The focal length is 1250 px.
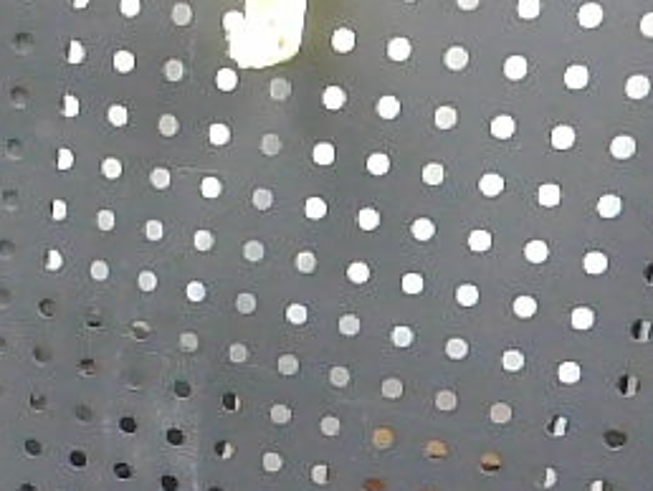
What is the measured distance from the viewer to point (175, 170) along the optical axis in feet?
1.23

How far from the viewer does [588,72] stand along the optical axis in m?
0.34

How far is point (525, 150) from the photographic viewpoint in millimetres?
351

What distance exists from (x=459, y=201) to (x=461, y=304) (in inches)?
1.18

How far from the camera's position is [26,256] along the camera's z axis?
38.9cm

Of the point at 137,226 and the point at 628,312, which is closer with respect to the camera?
the point at 628,312

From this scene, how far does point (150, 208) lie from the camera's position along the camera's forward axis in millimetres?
378

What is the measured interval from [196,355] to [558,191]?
4.65 inches

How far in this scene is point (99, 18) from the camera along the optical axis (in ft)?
1.22

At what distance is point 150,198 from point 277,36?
0.07 meters

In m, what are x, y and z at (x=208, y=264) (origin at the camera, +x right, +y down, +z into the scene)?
(-0.035, 0.006, 0.377)

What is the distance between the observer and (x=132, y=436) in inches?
15.47

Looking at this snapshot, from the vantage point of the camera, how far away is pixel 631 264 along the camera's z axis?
350mm

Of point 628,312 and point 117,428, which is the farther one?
point 117,428

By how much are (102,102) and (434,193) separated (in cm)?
10.2

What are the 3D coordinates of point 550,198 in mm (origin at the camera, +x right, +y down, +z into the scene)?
(61, -13, 353)

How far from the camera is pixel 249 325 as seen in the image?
37.7cm

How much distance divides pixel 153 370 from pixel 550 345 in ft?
0.40

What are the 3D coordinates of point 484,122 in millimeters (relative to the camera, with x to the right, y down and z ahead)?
(43, -33, 352)

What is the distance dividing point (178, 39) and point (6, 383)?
4.92 inches
